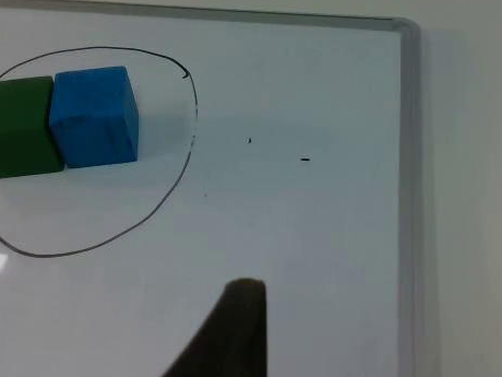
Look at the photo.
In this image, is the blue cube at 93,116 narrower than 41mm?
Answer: no
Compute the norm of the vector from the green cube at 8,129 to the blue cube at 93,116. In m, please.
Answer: I'd say 0.054m.
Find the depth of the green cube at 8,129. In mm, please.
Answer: The camera is 435mm from the green cube at 8,129.
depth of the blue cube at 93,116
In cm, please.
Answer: I'd estimate 43.9cm.
